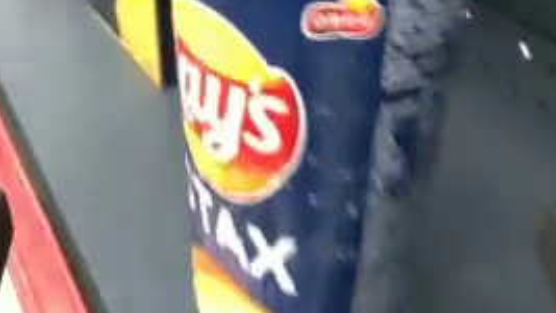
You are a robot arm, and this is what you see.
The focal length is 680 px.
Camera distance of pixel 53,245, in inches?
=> roughly 13.4 in
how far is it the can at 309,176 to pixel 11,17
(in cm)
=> roughly 45.2 cm
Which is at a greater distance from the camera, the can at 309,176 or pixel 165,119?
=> pixel 165,119
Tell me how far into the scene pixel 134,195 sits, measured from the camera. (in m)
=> roughly 0.374 m
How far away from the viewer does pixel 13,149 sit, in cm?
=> roughly 40.6 cm
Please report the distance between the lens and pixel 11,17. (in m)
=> roughly 0.545 m
